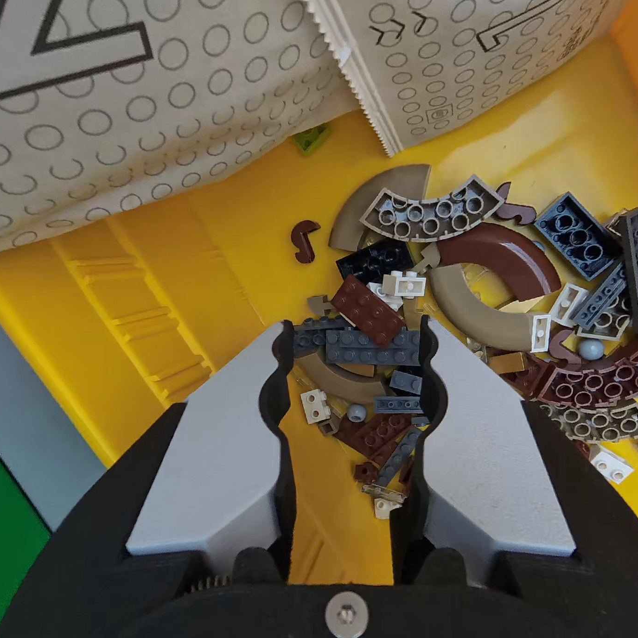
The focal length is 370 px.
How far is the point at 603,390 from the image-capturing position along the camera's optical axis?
0.450 feet

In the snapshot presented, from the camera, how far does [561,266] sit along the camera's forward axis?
0.15 meters

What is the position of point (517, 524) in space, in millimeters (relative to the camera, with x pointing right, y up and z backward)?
(35, -36, -58)

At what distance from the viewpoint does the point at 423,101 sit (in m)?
0.13

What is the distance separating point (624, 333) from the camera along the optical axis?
5.71 inches

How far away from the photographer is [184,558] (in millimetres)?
60

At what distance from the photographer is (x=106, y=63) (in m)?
0.07

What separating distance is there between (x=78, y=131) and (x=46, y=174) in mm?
13

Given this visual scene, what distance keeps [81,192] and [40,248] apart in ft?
0.16

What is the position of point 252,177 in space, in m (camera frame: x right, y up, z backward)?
(-0.029, 0.065, -0.190)

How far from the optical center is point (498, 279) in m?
0.16

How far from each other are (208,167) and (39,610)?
108mm

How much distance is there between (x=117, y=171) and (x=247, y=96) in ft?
0.12

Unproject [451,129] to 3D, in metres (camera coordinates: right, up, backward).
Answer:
(0.054, 0.074, -0.152)

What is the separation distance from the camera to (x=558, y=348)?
0.489 feet

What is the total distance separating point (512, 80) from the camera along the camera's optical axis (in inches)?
5.05
